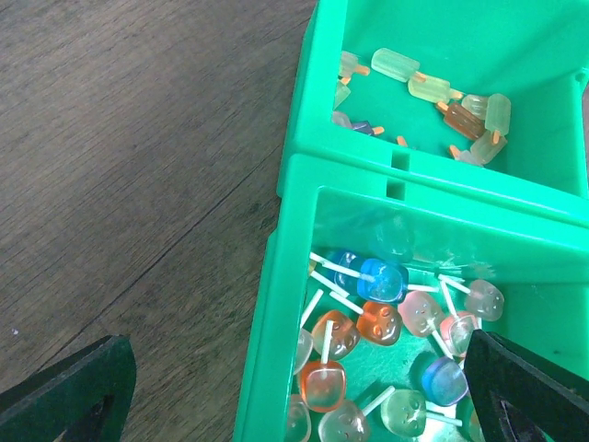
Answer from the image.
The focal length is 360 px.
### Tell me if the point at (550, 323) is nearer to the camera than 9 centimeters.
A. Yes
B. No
B

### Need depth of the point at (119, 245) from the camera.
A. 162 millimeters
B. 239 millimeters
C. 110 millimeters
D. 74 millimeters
A

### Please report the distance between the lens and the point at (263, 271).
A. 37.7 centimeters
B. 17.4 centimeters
B

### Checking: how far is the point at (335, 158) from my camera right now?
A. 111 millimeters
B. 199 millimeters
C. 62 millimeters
A

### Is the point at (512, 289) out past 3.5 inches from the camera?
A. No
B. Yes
B

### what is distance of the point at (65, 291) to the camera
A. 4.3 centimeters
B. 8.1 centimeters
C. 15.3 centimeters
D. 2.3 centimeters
C

